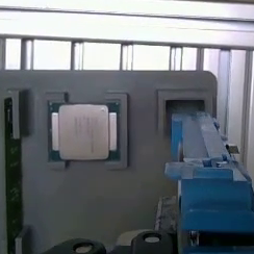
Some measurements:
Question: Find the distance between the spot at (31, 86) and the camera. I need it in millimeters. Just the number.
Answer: 329

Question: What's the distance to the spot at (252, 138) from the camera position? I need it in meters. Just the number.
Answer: 0.337

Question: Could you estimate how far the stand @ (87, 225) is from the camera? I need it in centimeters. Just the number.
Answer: 33.4

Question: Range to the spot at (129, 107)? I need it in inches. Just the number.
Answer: 12.8

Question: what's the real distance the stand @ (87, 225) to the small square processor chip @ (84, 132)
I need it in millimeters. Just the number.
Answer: 75

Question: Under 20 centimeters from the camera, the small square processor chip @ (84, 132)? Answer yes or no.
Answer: no

